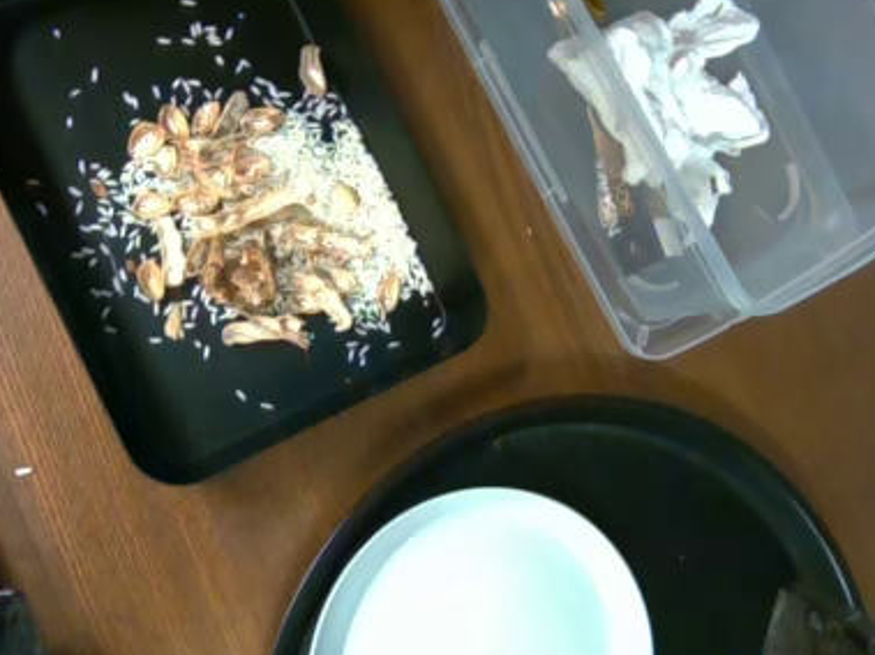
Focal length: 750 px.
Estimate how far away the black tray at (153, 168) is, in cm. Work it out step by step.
Real size: about 20.0 cm
Edges: (20, 234), (371, 62)
Apparent size = sqrt((371 - 20)^2 + (234 - 62)^2) = 391 px
Distance from the camera = focal length * real size / apparent size = 750 * 20.0 / 391 = 38.4 cm
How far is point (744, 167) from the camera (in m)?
0.470
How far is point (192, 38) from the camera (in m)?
0.391
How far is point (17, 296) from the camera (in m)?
0.358
